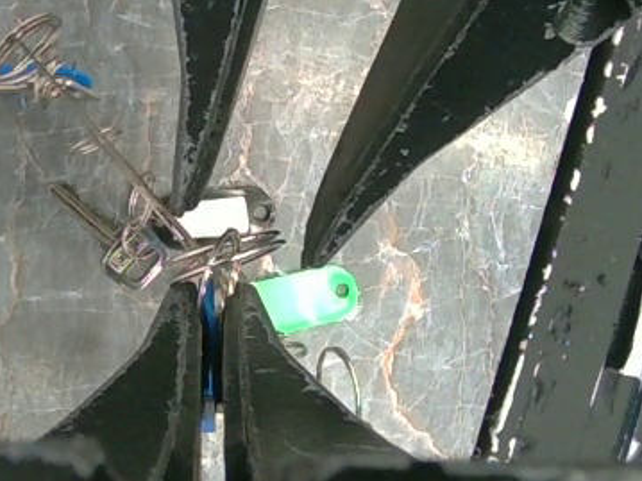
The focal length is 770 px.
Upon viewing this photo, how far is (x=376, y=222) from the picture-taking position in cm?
32.2

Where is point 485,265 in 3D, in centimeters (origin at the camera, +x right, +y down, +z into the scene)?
(6.8, 1.0, 33.7)

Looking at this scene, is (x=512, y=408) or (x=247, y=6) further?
(x=512, y=408)

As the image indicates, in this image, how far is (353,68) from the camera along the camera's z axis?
12.40 inches

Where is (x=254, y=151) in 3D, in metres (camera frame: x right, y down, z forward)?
(-0.027, -0.036, 0.306)

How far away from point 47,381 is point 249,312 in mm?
192

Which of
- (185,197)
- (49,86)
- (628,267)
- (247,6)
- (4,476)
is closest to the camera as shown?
(4,476)

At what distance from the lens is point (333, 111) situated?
314 mm

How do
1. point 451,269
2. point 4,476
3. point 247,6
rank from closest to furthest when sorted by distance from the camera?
1. point 4,476
2. point 247,6
3. point 451,269

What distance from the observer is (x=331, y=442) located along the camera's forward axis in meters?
0.079

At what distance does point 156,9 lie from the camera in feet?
0.956

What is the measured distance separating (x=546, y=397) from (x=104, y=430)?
296mm

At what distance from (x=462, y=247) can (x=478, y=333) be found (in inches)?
1.46

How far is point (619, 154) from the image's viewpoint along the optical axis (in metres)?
0.350

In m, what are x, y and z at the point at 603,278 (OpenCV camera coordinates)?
(0.120, 0.016, 0.352)

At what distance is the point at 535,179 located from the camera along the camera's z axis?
34.1 cm

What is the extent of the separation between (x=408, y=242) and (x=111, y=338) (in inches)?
4.98

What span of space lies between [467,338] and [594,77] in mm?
125

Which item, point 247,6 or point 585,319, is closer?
point 247,6

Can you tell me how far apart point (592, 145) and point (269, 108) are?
143 mm

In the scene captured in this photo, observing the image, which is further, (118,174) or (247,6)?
(118,174)

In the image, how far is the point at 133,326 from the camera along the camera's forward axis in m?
0.297

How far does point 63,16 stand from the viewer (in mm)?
282
